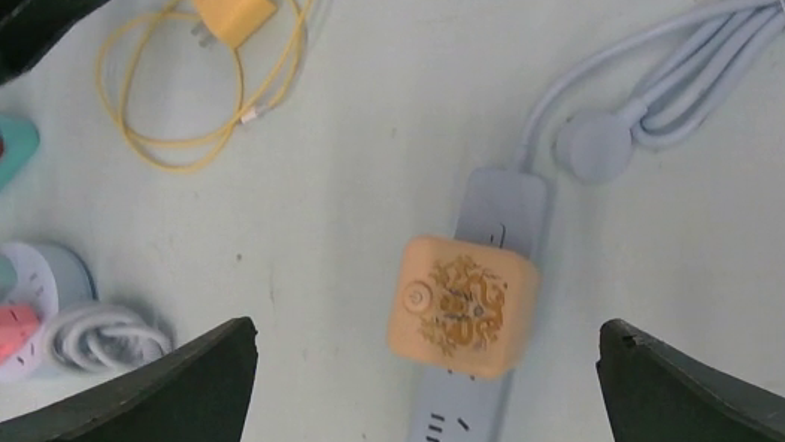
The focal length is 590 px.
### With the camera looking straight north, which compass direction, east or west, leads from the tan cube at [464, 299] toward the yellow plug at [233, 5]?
west

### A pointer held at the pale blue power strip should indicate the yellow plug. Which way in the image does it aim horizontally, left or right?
right

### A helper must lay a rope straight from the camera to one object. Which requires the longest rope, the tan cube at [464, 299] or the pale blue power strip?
the pale blue power strip

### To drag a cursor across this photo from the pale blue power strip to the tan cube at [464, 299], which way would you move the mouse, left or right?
right

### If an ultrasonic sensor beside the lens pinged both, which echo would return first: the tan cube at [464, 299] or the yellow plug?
the tan cube

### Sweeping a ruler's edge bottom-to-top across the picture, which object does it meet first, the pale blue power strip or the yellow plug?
the pale blue power strip

